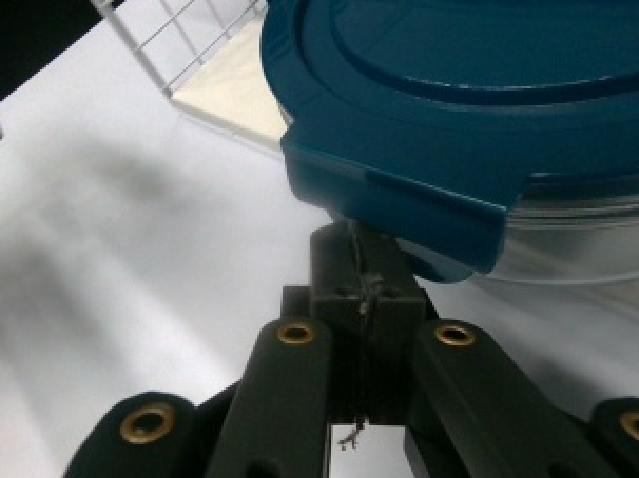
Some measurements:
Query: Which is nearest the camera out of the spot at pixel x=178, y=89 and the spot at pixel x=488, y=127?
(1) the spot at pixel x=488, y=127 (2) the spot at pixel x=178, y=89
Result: (1)
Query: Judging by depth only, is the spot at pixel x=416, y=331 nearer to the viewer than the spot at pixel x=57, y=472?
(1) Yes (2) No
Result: (1)
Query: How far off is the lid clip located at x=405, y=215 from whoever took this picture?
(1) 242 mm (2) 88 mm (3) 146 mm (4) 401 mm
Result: (2)
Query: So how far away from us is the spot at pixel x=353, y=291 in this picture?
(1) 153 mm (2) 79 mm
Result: (2)
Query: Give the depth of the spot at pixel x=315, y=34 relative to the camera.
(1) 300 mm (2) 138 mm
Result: (2)
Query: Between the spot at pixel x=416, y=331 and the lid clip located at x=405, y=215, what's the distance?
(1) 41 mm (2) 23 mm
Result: (2)
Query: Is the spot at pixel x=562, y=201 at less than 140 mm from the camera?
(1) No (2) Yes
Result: (2)
